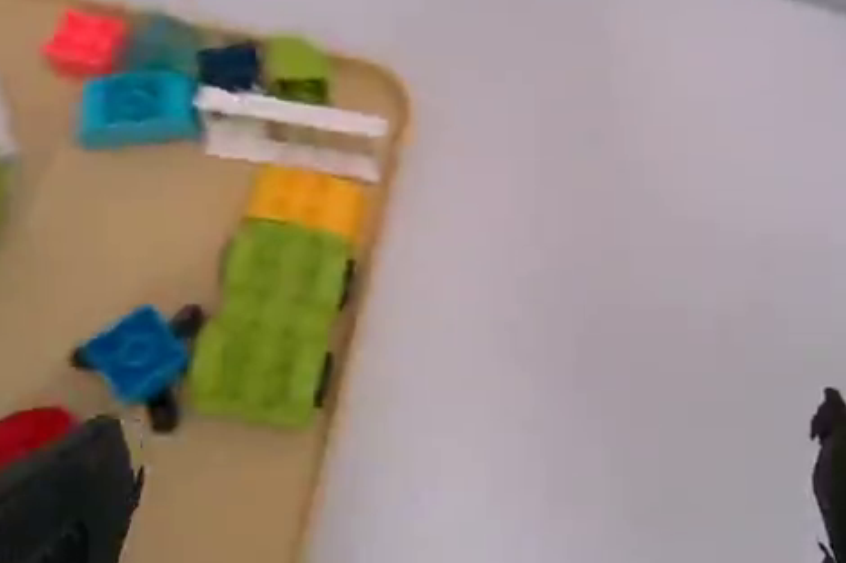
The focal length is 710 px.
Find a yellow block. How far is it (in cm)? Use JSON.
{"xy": [299, 196], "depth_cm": 36.5}
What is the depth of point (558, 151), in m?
0.43
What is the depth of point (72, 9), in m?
0.41
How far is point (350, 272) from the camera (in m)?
0.36
